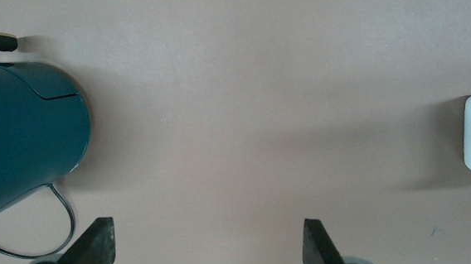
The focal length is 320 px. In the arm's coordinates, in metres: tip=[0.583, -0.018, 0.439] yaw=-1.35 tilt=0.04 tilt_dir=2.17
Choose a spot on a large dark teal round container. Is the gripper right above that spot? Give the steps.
Large dark teal round container: pixel (26, 125)
Where the gripper would land: (231, 127)
Error right in the picture ≈ -0.271 m
Error up in the picture ≈ 0.032 m
Picture right, in the arm's axes = (cos(yaw), sin(yaw)) = (cos(-1.35), sin(-1.35)) = (0.219, -0.976)
Picture up, in the arm's axes = (-sin(yaw), cos(yaw)) = (0.976, 0.219)
Move = error right × picture right + error up × picture up = -0.271 × (0.219, -0.976) + 0.032 × (0.976, 0.219) = (-0.028, 0.272) m
New position = tip + move = (0.583, -0.018) + (-0.028, 0.272) = (0.555, 0.254) m
Distance to move = √((-0.028)² + 0.272²) = 0.273 m
Lined up (within 0.02 m)? 0.273 ≥ 0.02, so no
